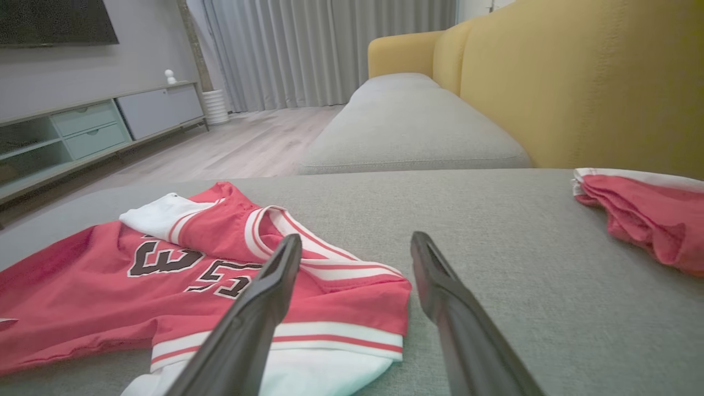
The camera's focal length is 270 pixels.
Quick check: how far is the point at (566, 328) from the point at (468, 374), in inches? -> About 6.6 inches
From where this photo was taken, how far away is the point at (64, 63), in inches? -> About 70.1 inches
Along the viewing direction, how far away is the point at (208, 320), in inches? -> About 7.7 inches
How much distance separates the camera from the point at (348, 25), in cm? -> About 312.6 centimeters
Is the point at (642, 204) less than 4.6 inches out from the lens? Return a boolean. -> False
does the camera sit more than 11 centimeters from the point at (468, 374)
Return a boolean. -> False
